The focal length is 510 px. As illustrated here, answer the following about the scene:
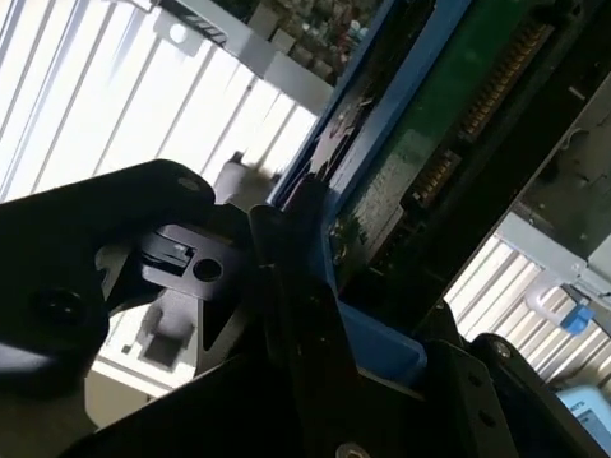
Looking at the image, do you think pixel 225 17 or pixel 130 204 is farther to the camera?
pixel 225 17

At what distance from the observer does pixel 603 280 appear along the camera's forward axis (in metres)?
0.304

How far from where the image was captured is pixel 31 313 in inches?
2.66

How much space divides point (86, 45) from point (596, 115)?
0.397 metres

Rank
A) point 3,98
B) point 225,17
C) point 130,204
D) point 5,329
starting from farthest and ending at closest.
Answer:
1. point 3,98
2. point 225,17
3. point 130,204
4. point 5,329

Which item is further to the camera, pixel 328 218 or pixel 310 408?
pixel 328 218

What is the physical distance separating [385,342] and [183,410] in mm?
50

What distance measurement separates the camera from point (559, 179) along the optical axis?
1.210ft

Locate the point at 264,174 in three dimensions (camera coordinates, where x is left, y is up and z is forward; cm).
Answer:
(3.6, 4.8, 44.9)

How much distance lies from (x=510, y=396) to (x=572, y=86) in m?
0.067

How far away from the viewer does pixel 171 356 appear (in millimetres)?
509

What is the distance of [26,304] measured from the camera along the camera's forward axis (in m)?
0.068

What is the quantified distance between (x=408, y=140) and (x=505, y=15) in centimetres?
3.4

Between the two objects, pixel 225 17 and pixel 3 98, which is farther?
pixel 3 98

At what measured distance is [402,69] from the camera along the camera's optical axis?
0.457 ft

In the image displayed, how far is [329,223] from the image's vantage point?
135 mm

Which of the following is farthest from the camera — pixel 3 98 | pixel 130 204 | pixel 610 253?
pixel 3 98

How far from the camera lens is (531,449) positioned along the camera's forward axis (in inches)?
3.96

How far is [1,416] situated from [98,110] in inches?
16.09

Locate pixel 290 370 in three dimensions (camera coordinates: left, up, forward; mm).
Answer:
(2, -21, 75)

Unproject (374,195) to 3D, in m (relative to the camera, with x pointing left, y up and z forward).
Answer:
(-0.017, 0.008, 0.126)

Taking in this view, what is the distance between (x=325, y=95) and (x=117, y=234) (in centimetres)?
18.4

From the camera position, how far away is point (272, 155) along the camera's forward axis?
0.442 m
